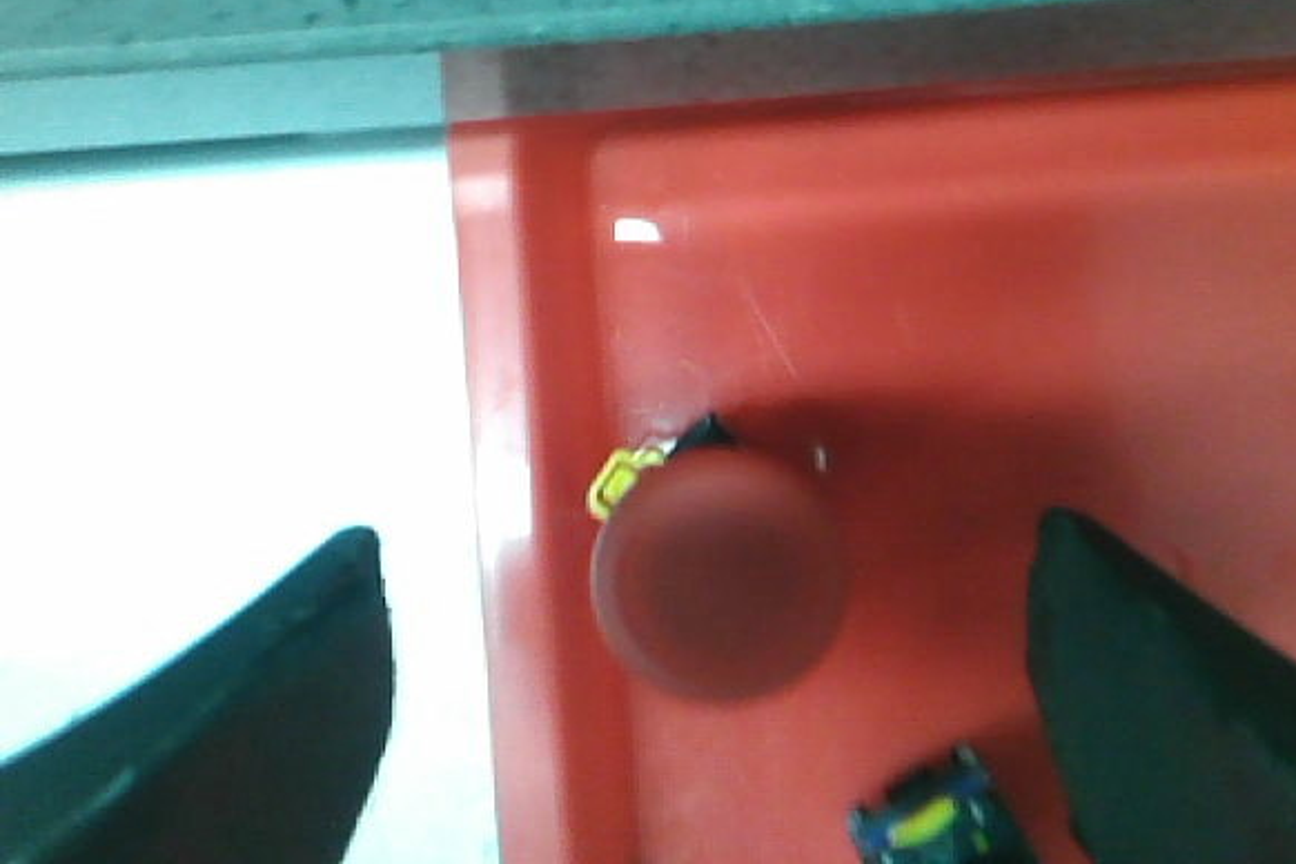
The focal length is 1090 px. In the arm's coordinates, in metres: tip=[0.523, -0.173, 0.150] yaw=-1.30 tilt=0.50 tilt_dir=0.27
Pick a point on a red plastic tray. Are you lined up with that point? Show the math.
Red plastic tray: at (1136, 306)
Going straight down, the gripper lands at: (732, 566)
Error right in the picture ≈ 0.089 m
Error up in the picture ≈ 0.048 m
Picture right, in the arm's axes = (cos(yaw), sin(yaw)) = (cos(-1.30), sin(-1.30)) = (0.267, -0.964)
Picture up, in the arm's axes = (-sin(yaw), cos(yaw)) = (0.964, 0.267)
Move = error right × picture right + error up × picture up = 0.089 × (0.267, -0.964) + 0.048 × (0.964, 0.267) = (0.070, -0.073) m
Goal = tip + move = (0.523, -0.173) + (0.070, -0.073) = (0.593, -0.246) m
Length of the move = √(0.070² + (-0.073)²) = 0.101 m
Lined up (within 0.02 m)? 0.101 ≥ 0.02, so no
